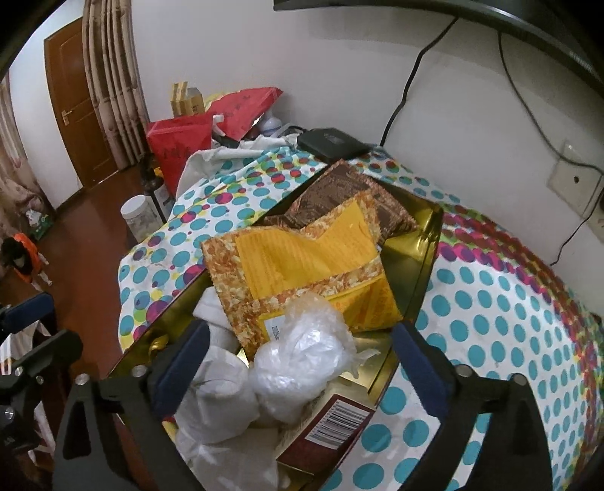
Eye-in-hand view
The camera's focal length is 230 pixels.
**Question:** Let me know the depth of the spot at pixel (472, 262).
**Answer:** 9.5 inches

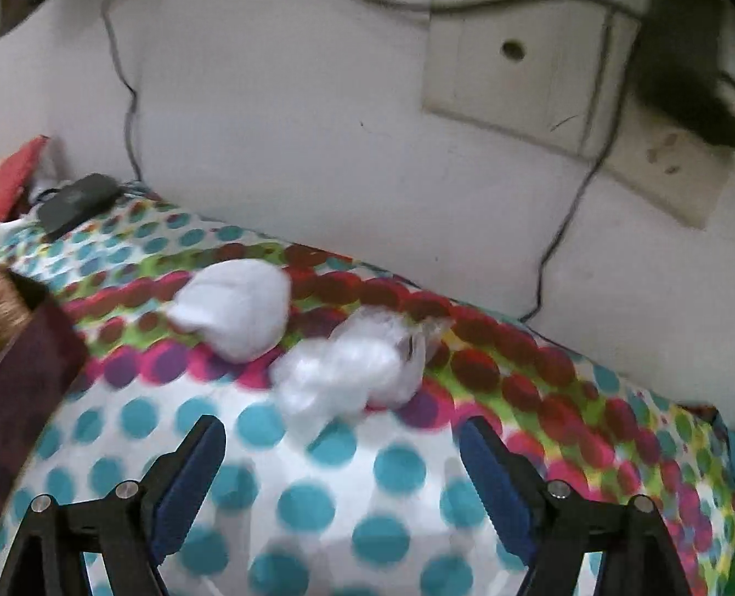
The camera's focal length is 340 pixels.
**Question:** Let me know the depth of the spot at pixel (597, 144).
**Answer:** 4.9 inches

